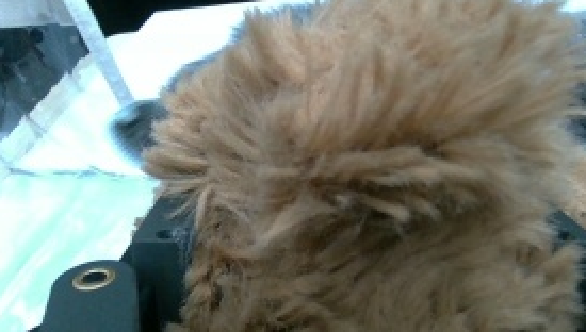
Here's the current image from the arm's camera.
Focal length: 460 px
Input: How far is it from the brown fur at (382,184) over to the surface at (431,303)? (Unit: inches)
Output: roughly 0.8in
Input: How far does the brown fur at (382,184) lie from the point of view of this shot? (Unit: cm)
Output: Somewhere near 6.7cm.
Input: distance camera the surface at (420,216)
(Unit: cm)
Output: Depth: 6.8cm.
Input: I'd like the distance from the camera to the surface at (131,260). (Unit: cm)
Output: Maybe 7.9cm.
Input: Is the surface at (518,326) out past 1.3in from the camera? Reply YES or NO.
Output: YES
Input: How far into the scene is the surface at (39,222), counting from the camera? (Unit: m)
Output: The surface at (39,222) sits about 0.356m away.
